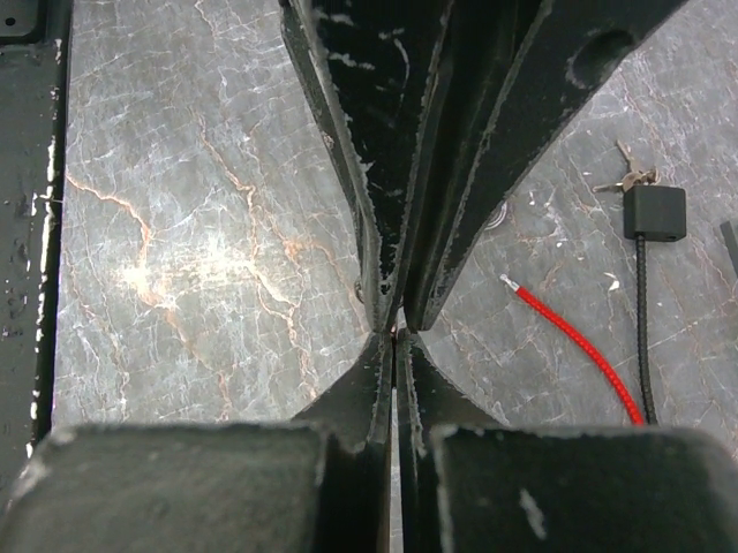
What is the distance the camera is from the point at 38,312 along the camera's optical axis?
0.964ft

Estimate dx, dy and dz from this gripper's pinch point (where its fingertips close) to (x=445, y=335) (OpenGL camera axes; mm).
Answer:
(37, -18, -142)

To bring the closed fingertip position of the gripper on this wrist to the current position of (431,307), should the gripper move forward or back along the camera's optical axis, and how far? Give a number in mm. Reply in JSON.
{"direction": "back", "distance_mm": 33}

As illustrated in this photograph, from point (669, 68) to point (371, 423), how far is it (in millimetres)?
372

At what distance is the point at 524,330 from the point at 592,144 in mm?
135

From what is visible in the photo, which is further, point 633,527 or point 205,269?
point 205,269

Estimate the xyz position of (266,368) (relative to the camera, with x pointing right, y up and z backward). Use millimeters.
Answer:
(-57, -52, -287)

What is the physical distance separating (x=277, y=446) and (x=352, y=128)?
5.1 centimetres

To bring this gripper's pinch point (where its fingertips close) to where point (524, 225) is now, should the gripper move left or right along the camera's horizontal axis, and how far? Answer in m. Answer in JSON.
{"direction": "right", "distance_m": 0.089}

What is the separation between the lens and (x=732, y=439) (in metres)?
0.278

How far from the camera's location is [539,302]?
0.291 meters

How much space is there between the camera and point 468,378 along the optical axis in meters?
0.286

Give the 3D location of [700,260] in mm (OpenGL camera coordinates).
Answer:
(211, 10, -303)

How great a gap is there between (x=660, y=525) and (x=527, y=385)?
271 millimetres

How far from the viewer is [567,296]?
0.297 meters

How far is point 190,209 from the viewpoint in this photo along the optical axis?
30.8 cm

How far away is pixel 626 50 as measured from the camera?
6.4 cm

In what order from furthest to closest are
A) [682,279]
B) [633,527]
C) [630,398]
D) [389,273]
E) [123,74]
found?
[123,74] > [682,279] > [630,398] > [389,273] > [633,527]

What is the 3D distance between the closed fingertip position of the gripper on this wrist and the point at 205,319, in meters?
0.176

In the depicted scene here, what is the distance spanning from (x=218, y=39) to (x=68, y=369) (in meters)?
0.224

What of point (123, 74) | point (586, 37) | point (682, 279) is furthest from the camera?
point (123, 74)

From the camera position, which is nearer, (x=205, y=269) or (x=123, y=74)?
(x=205, y=269)

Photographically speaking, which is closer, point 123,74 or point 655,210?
point 655,210

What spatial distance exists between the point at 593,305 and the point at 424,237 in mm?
234

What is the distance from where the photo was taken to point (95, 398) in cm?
28.3

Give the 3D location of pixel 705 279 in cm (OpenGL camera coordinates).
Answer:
(21.3, -0.2, -30.0)

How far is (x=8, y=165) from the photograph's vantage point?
12.29 inches
